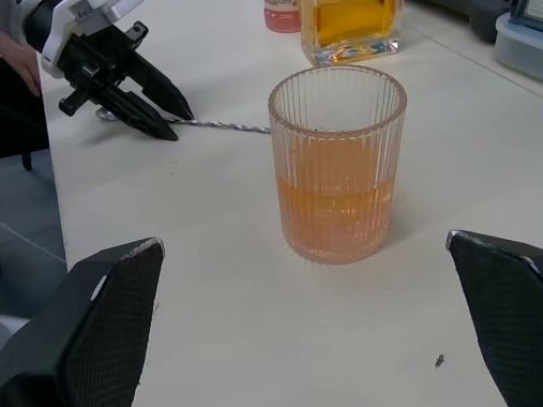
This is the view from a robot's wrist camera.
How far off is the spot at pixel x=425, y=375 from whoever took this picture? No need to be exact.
Around 0.20 m.
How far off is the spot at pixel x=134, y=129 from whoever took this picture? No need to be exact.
Around 0.37 m.
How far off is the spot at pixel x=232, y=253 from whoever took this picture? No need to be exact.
Around 0.27 m.
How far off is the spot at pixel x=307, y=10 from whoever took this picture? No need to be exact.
Around 0.41 m.
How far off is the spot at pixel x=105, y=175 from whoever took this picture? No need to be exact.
Around 0.33 m.
